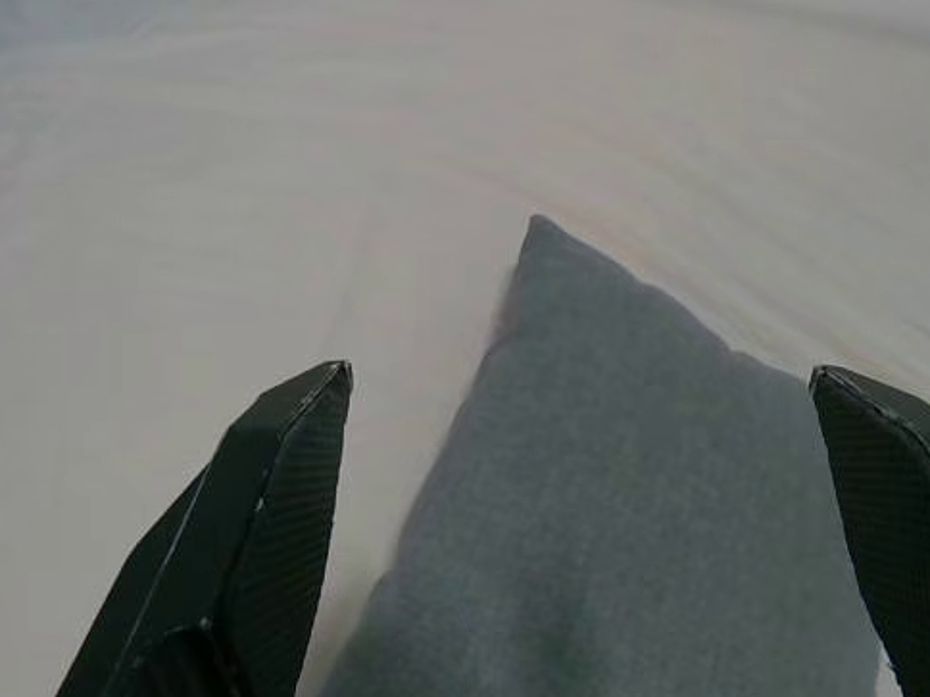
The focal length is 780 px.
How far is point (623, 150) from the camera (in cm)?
66.4
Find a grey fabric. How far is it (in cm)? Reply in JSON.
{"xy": [621, 580], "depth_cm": 29.4}
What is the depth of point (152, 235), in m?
0.527
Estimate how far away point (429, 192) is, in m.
0.585
